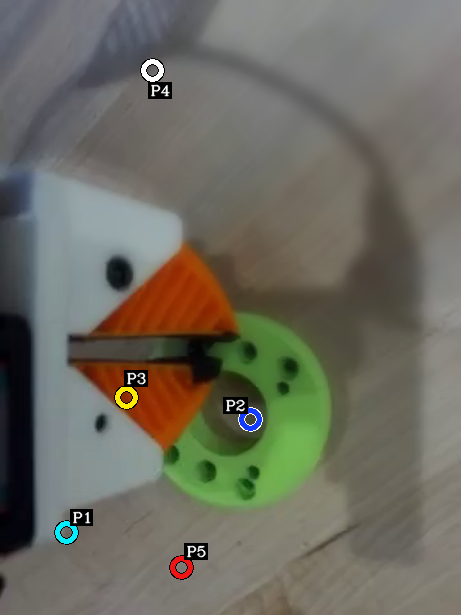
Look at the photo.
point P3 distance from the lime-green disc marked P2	8.2 cm
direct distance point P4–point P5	24.4 cm
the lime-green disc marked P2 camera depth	21.6 cm
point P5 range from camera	23.1 cm
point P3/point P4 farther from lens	point P4
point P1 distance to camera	25.0 cm
